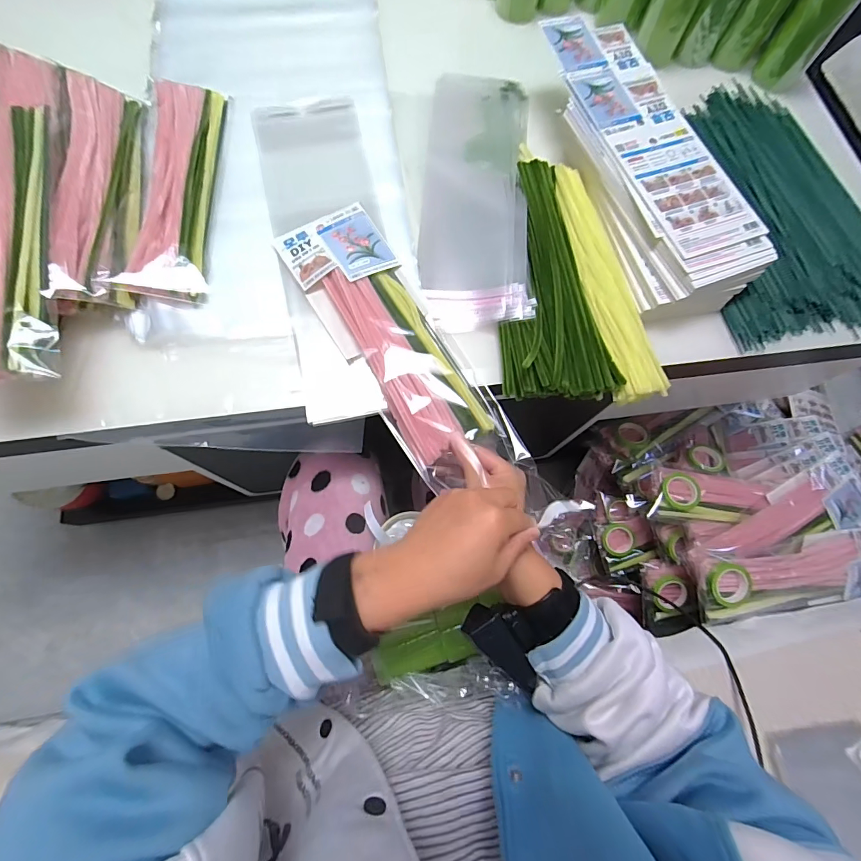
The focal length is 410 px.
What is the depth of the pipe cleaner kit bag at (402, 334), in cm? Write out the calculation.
Opposite edges: (295, 229), (461, 487)
Physical size ≈ 32.4 cm
Apparent size = √((461 - 295)² + (487 - 229)²) = 307 px
Depth = focal length · physical size / apparent size = 410 · 32.4 / 307 = 43.3 cm
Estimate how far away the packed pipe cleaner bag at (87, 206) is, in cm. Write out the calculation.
Opposite edges: (81, 73), (61, 313)
Physical size ≈ 26.0 cm
Apparent size = √((81 - 61)² + (313 - 73)²) = 241 px
Depth = focal length · physical size / apparent size = 410 · 26.0 / 241 = 44.2 cm
